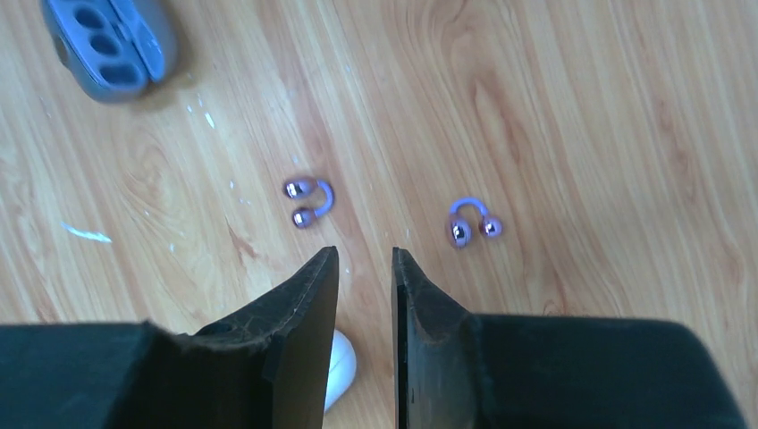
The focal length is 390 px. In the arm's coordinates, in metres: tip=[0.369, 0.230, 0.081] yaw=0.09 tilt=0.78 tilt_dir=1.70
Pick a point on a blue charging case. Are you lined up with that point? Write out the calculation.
Blue charging case: at (114, 36)
Spot straight below the gripper: (371, 232)
Error right in the picture ≈ -0.131 m
Error up in the picture ≈ 0.105 m
Picture right, in the arm's axes = (cos(yaw), sin(yaw)) = (cos(0.09), sin(0.09)) = (0.996, 0.090)
Picture up, in the arm's axes = (-sin(yaw), cos(yaw)) = (-0.090, 0.996)
Move = error right × picture right + error up × picture up = -0.131 × (0.996, 0.090) + 0.105 × (-0.090, 0.996) = (-0.140, 0.093) m
Target = tip + move = (0.369, 0.230) + (-0.140, 0.093) = (0.229, 0.323) m
Distance to move = √((-0.140)² + 0.093²) = 0.168 m
Lined up (within 0.02 m)? 0.168 ≥ 0.02, so no
